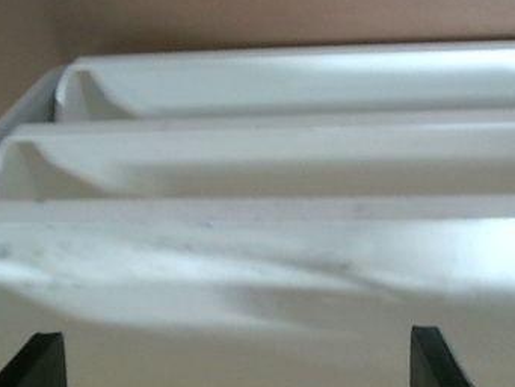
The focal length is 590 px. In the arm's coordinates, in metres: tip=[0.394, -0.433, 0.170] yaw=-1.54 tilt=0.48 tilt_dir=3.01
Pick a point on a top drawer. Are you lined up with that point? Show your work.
Top drawer: pixel (304, 281)
Where the gripper would land: (249, 288)
Error right in the image ≈ 0.017 m
Error up in the image ≈ 0.004 m
Image right, in the arm's axes = (cos(yaw), sin(yaw)) = (cos(-1.54), sin(-1.54)) = (0.031, -1.000)
Image up, in the arm's axes = (-sin(yaw), cos(yaw)) = (1.000, 0.031)
Move = error right × image right + error up × image up = 0.017 × (0.031, -1.000) + 0.004 × (1.000, 0.031) = (0.005, -0.017) m
New position = tip + move = (0.394, -0.433) + (0.005, -0.017) = (0.399, -0.450) m
Length of the move = √(0.005² + (-0.017)²) = 0.018 m
Lined up (within 0.02 m)? 0.018 < 0.02, so yes
